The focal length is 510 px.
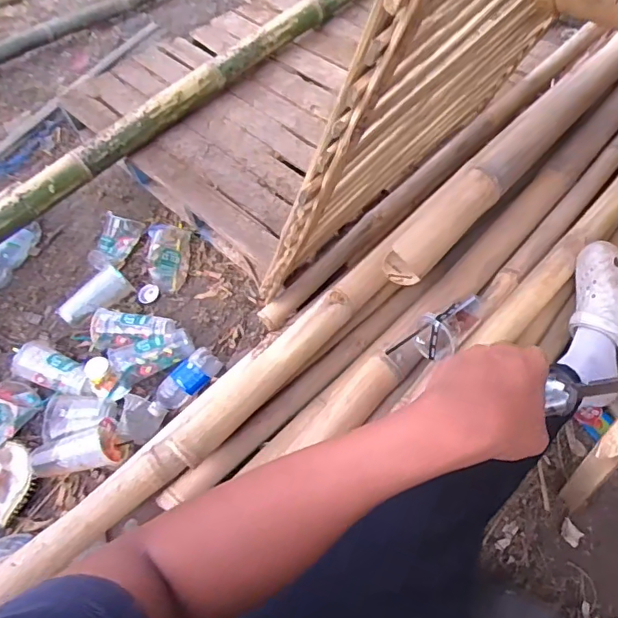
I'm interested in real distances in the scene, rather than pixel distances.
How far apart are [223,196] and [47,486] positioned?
0.703 metres

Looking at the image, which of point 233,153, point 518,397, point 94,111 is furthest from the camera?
point 94,111

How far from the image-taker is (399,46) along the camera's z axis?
13.78 inches

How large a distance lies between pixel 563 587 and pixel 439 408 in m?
0.653

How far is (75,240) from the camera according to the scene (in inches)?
55.85

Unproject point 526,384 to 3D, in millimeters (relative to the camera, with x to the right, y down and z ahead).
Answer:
(156, 54, 347)

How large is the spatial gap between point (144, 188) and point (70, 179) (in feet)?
0.635

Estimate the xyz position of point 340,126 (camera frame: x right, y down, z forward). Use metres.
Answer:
(0.030, -0.157, 0.453)

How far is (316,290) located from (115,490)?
52.4 cm

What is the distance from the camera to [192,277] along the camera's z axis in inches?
50.50

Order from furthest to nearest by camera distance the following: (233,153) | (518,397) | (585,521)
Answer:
(233,153) → (585,521) → (518,397)

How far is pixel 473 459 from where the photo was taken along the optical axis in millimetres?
324

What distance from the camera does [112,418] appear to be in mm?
1016

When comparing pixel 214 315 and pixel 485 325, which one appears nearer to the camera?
pixel 485 325

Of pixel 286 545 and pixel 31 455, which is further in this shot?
pixel 31 455

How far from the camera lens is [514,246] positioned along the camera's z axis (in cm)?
98.4

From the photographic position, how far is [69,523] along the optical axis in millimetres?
810

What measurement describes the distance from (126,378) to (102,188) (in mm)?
647

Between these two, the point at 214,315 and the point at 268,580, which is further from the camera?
the point at 214,315

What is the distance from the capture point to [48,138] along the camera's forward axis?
1.685 m

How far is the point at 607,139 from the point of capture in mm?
1067

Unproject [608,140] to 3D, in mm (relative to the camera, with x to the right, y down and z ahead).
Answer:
(660, -368, 1070)

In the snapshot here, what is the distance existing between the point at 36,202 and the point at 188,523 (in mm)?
1095
